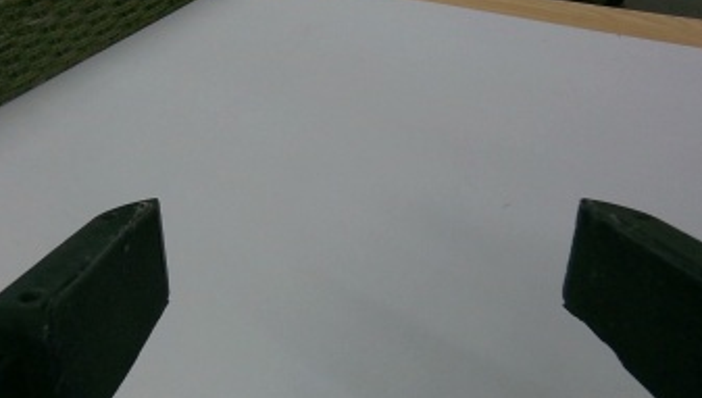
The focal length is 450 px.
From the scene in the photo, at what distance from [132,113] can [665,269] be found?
0.36 m

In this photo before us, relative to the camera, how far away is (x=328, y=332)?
0.21m

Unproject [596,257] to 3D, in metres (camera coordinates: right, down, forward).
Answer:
(0.047, 0.011, 0.090)

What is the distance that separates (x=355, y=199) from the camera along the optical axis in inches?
10.59

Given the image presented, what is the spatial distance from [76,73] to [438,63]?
0.33 m

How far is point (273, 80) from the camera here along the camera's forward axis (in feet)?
1.20

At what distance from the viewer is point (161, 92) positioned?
0.37 meters

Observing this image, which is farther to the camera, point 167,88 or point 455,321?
point 167,88

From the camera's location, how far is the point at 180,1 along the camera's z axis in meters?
0.48

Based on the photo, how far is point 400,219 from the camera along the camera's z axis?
25.6 cm

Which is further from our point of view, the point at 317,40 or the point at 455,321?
the point at 317,40

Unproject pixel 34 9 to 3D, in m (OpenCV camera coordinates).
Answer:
(-0.272, -0.163, 0.368)

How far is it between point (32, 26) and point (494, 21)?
40.4cm

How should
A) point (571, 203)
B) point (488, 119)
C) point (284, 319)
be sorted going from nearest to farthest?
1. point (284, 319)
2. point (571, 203)
3. point (488, 119)

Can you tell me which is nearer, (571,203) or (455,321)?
(455,321)

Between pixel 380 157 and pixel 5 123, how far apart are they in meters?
0.31

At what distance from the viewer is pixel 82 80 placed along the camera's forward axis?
1.293 feet

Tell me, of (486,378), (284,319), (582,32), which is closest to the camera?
(486,378)

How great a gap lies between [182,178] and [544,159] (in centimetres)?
22.8

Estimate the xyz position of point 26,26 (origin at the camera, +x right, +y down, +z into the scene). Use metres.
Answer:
(-0.279, -0.149, 0.367)

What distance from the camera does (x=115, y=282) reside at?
2.79 inches

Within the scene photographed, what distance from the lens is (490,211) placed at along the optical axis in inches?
10.03

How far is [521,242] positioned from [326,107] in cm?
16.9
